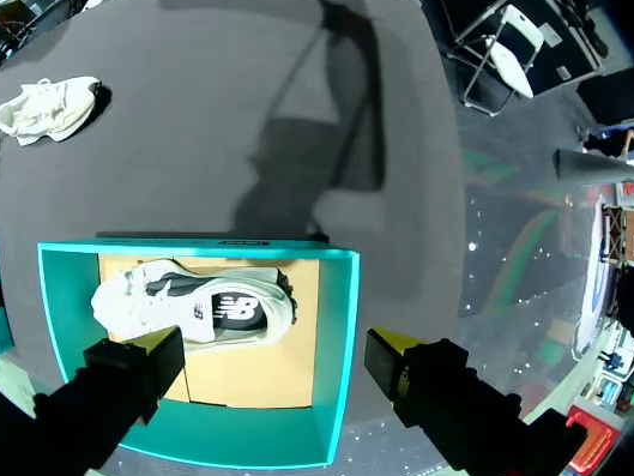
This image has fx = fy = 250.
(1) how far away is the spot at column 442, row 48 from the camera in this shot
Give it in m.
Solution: About 1.287 meters.
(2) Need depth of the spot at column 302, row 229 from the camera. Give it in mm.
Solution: About 363 millimeters.
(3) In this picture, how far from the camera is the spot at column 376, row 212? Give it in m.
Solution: About 0.385 meters.
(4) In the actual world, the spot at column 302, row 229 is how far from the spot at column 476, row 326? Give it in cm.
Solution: About 154.0 centimeters.
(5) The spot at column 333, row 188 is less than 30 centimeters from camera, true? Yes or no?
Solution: No.
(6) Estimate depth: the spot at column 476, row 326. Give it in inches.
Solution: About 52.1 inches.
